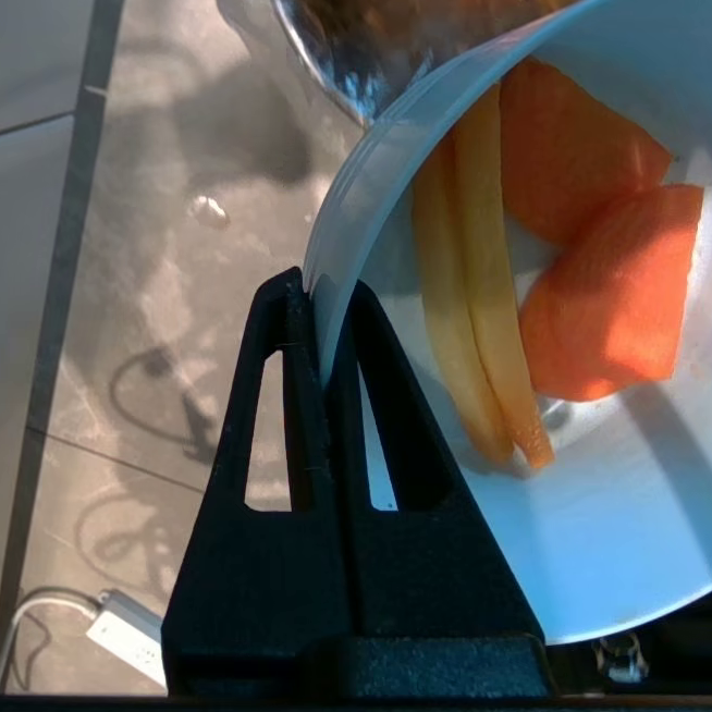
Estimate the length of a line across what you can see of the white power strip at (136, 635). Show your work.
True size ≈ 6.5 cm
Opposite edges: (121, 658), (152, 612)
Size in the image = √((152 − 121)² + (658 − 612)²) = 55 px
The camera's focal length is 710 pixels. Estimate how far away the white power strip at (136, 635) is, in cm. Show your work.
Distance = focal length × true size / size in the image = 710 × 6.5 / 55 = 83.9 cm
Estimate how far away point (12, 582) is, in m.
0.838
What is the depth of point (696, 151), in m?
0.134
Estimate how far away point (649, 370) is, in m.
0.144
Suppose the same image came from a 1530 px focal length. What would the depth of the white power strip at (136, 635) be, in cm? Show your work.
Distance = focal length × true size / size in the image = 1530 × 6.5 / 55 = 180.8 cm
